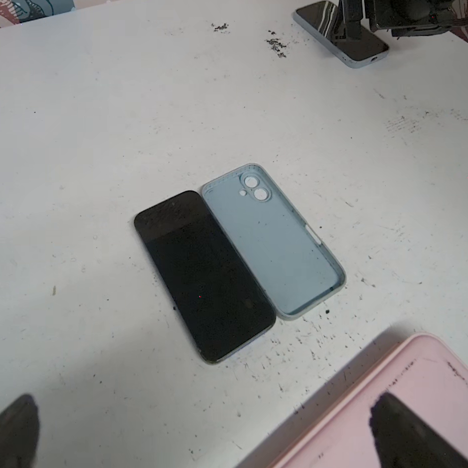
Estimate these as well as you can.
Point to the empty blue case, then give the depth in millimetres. (276, 241), 327 millimetres
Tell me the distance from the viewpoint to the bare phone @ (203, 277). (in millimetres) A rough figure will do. The bare phone @ (203, 277) sits about 298 millimetres away.
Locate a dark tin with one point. I don't see any dark tin in this image.
